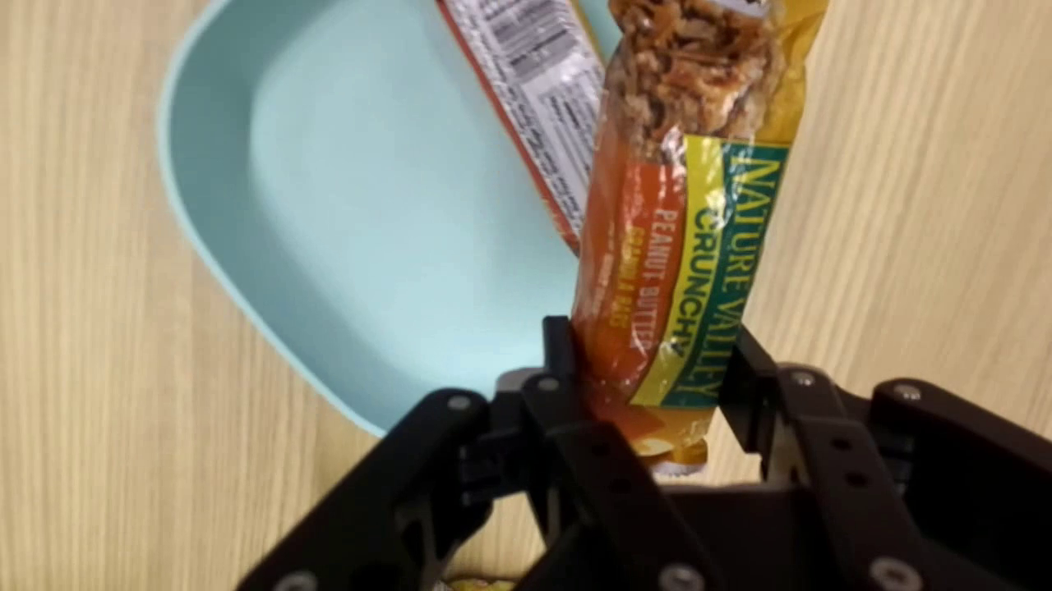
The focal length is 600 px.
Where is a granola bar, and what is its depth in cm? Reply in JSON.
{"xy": [686, 222], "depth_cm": 12.3}
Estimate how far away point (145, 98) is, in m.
0.22
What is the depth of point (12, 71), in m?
0.22
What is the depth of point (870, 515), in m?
0.08
